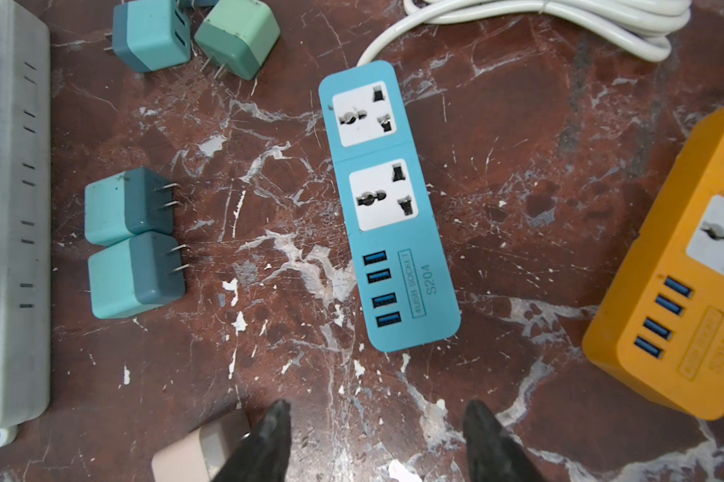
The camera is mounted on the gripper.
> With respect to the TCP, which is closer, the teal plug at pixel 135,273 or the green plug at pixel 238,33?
the teal plug
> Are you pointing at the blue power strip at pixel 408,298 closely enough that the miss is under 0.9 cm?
no
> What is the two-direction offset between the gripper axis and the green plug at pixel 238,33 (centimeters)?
9.7 cm to the left / 10.8 cm up
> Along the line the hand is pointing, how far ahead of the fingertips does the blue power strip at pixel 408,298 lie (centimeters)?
about 7.2 cm
